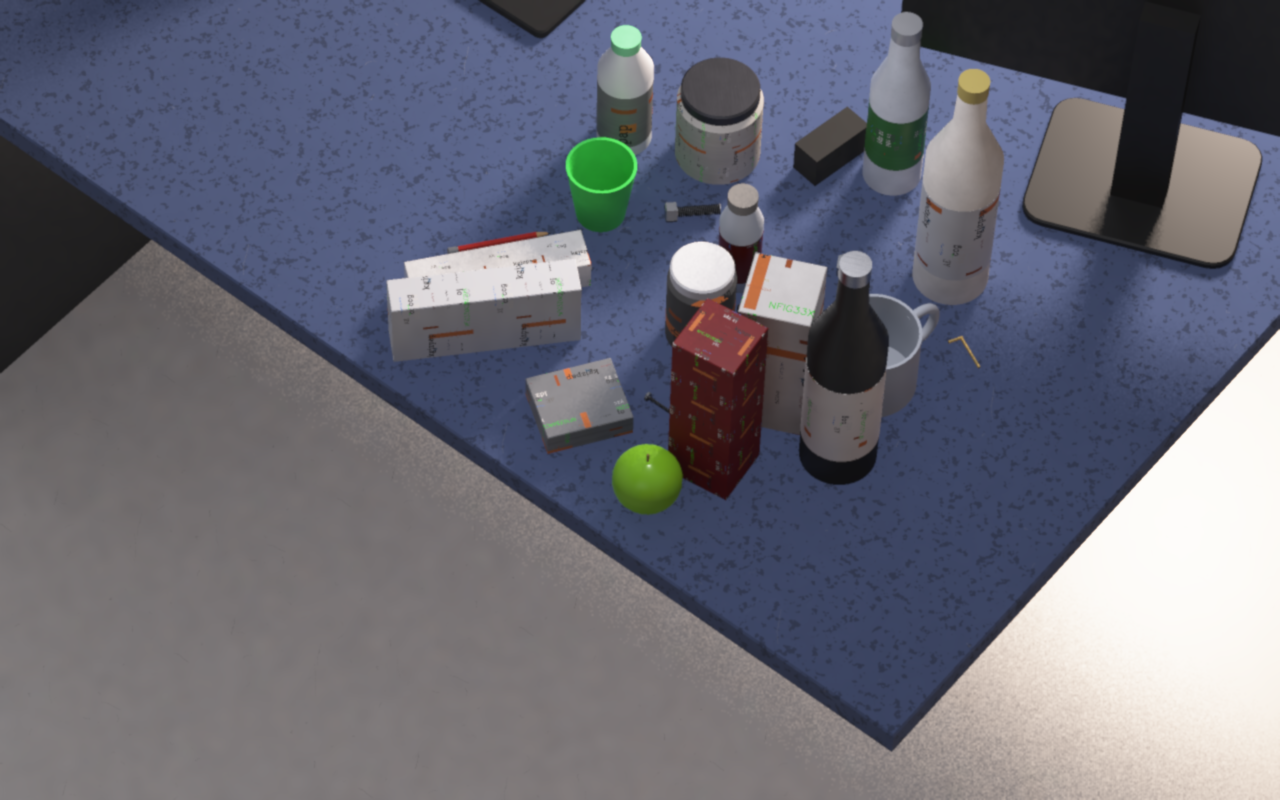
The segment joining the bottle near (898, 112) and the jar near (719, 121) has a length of 0.6 feet.
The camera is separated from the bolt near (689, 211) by 14.4 feet.
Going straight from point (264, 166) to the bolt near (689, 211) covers 1.4 feet.
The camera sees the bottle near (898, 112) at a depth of 14.2 feet.
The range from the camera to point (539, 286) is 14.0 feet.
